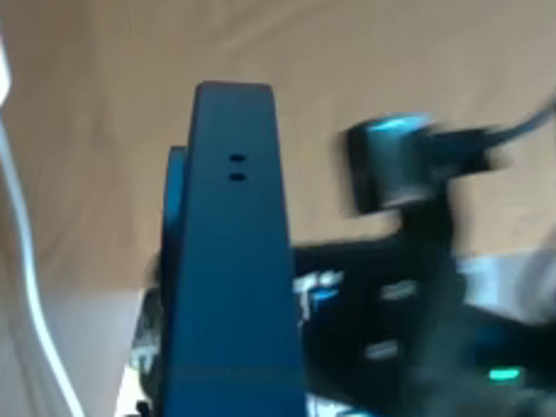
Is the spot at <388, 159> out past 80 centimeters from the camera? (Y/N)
N.

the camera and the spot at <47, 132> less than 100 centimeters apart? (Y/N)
Y.

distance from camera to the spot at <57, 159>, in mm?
707 millimeters.

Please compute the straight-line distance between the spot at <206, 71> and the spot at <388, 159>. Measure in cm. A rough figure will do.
62 centimeters.

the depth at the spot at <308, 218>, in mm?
1008 millimeters.

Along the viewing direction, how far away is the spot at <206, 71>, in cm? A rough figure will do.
93 centimeters.

